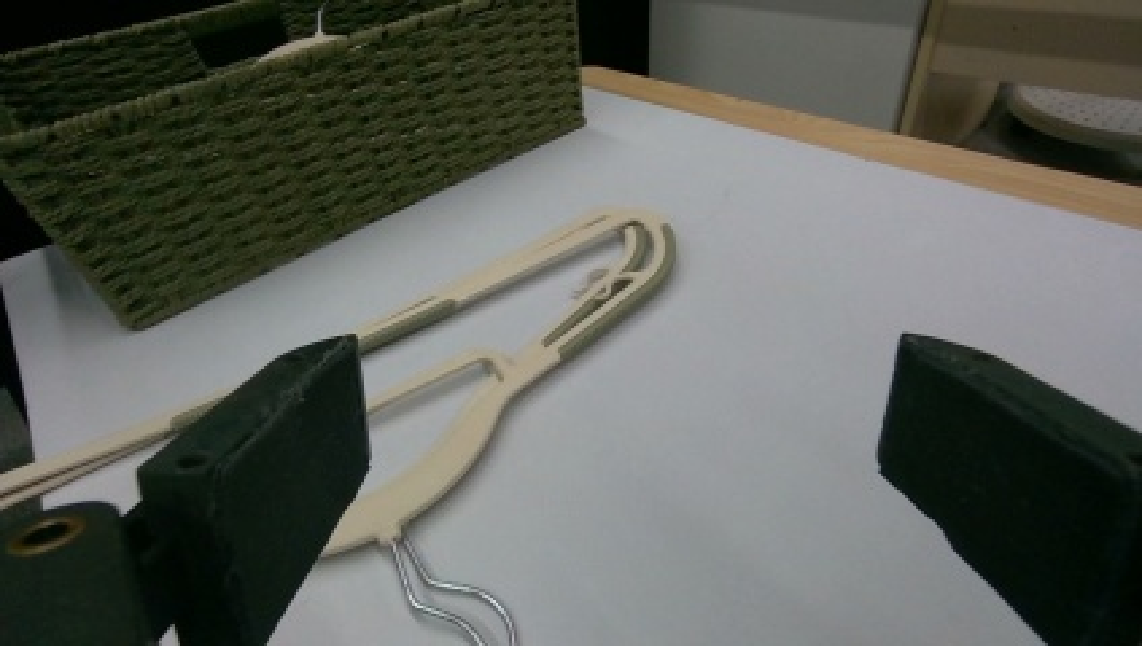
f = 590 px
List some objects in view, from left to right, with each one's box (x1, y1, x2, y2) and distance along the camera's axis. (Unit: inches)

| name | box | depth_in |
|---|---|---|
| green woven basket | [0, 0, 584, 328] | 12.9 |
| beige plastic hanger | [0, 210, 676, 646] | 13.8 |

